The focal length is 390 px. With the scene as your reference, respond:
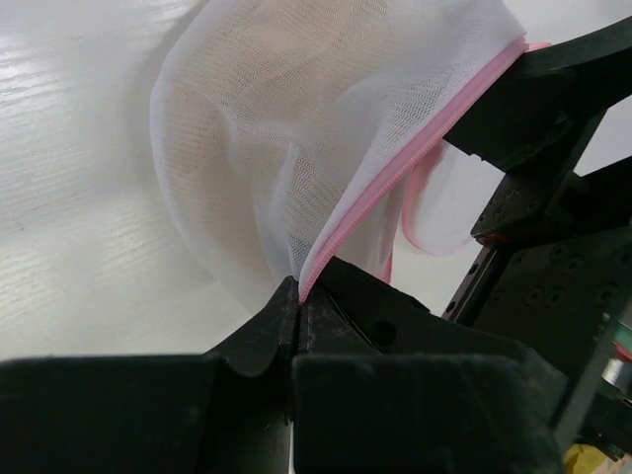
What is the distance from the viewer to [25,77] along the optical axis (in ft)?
0.537

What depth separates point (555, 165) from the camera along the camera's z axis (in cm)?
14.3

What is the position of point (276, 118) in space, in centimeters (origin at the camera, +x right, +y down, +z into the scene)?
(-2.3, -6.8, 21.3)

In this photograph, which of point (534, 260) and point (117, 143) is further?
point (117, 143)

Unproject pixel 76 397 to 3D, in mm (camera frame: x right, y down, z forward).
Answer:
(-20, 13, 32)

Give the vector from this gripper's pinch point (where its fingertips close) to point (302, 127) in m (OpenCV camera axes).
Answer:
(-0.003, -0.080, 0.064)

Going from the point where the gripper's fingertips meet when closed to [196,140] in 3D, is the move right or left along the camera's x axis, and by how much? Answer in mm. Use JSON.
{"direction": "left", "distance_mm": 58}

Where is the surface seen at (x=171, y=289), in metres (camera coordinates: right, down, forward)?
(-0.088, 0.028, 0.231)

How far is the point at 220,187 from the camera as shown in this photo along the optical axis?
21.6 cm

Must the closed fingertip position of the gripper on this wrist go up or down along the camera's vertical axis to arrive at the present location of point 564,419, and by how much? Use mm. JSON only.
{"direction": "down", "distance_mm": 20}

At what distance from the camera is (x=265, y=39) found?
201mm

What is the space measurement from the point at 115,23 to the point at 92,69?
0.076 ft

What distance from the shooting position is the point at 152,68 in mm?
185

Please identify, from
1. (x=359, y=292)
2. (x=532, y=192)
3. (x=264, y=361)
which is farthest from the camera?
(x=532, y=192)

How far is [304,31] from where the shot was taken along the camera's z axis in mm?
207

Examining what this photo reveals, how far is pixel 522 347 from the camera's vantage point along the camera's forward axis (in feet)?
0.280

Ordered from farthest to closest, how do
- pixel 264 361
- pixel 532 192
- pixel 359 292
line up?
1. pixel 532 192
2. pixel 359 292
3. pixel 264 361

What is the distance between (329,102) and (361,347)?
0.168 metres

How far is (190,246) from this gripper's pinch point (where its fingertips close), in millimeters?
103

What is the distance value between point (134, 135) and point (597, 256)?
19.7cm

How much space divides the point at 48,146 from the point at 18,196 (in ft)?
0.089

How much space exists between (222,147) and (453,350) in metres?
0.163

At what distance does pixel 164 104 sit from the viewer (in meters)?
0.188

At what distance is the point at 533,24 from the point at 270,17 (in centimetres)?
21.9

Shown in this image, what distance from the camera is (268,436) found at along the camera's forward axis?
0.202ft

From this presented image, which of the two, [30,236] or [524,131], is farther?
[30,236]

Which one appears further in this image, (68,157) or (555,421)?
(68,157)
